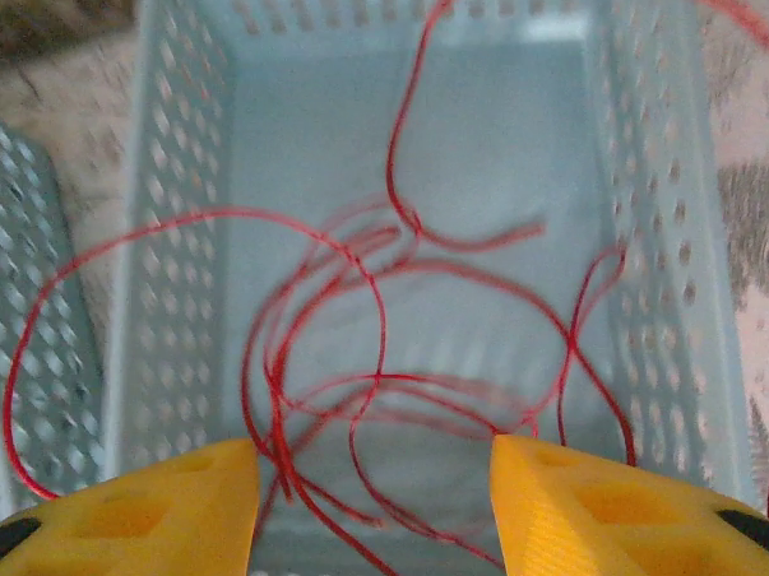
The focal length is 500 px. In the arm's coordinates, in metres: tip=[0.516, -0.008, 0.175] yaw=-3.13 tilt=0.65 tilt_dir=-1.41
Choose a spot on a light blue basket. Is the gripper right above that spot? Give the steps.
Light blue basket: pixel (559, 114)
Spot straight below the gripper: (407, 409)
Error right in the image ≈ 0.084 m
Error up in the image ≈ 0.147 m
Image right, in the arm's axes = (cos(yaw), sin(yaw)) = (cos(-3.13), sin(-3.13)) = (-1.000, -0.012)
Image up, in the arm's axes = (-sin(yaw), cos(yaw)) = (0.012, -1.000)
Move = error right × image right + error up × image up = 0.084 × (-1.000, -0.012) + 0.147 × (0.012, -1.000) = (-0.082, -0.148) m
New position = tip + move = (0.516, -0.008) + (-0.082, -0.148) = (0.434, -0.156) m
Distance to move = √((-0.082)² + (-0.148)²) = 0.169 m
Lined up (within 0.02 m)? 0.169 ≥ 0.02, so no
